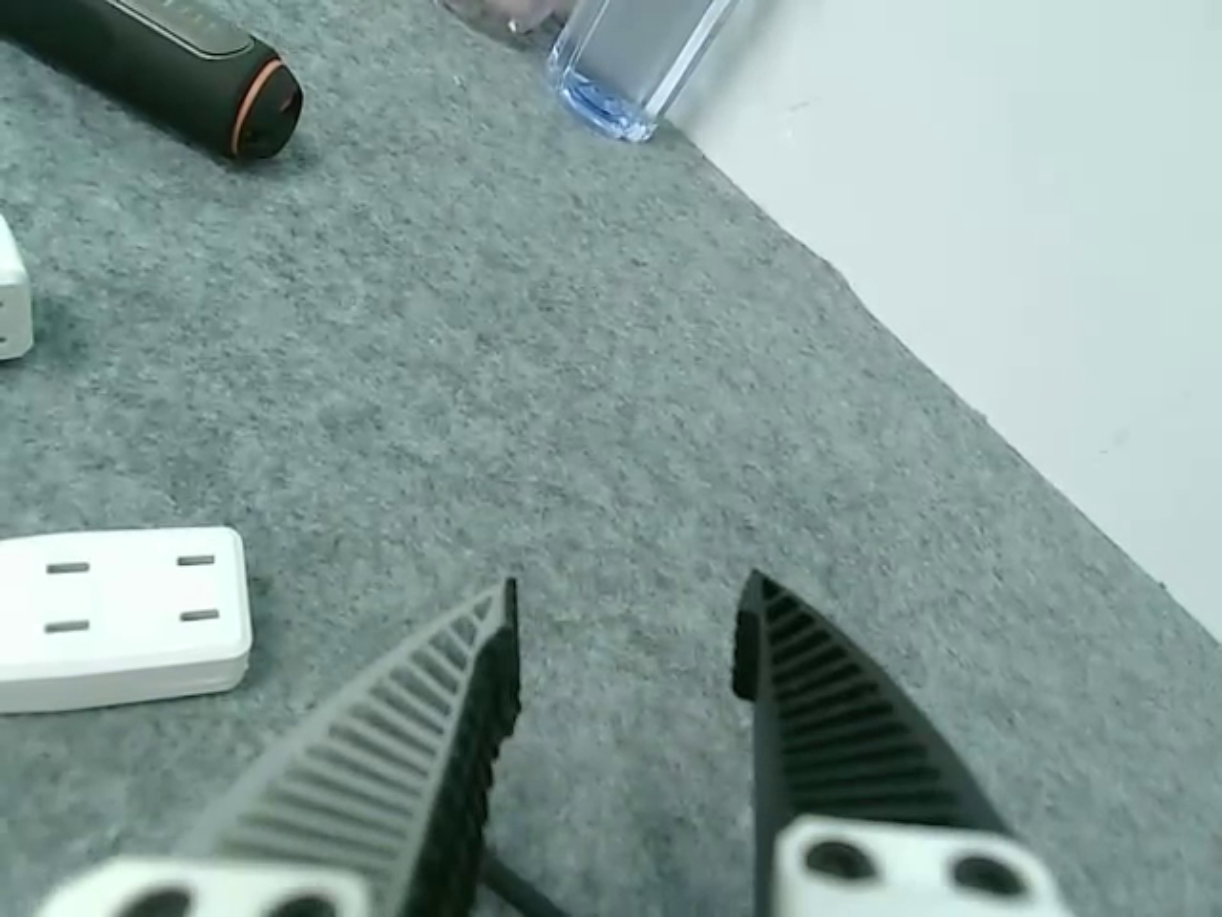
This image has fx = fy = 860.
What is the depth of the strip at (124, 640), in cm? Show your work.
Physical span ≈ 3.3 cm
Endpoints: (118, 529), (128, 701)
Apparent span = √((128 − 118)² + (701 − 529)²) = 172 px
Depth = focal length × physical span / apparent span = 860 × 3.3 / 172 = 16.5 cm
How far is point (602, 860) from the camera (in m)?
0.20
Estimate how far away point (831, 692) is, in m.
0.10
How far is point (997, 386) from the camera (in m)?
0.44
